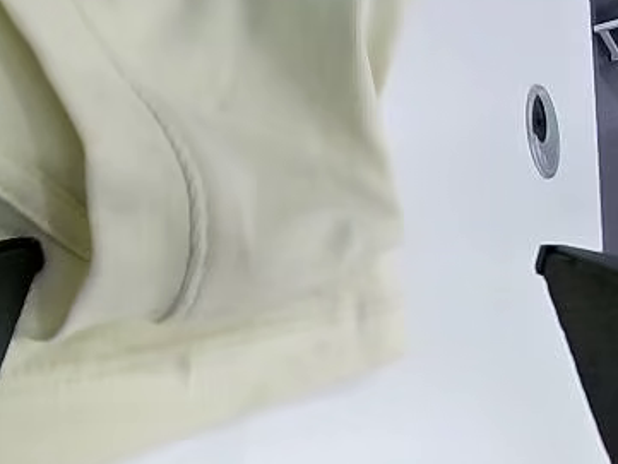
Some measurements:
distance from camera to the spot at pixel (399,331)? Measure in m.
It's 0.219 m away.

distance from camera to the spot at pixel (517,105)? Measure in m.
It's 0.352 m away.

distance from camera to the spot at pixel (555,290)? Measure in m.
It's 0.092 m away.

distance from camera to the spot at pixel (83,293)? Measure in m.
It's 0.103 m away.

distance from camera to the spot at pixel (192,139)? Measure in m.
It's 0.119 m away.

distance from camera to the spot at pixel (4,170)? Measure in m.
It's 0.095 m away.

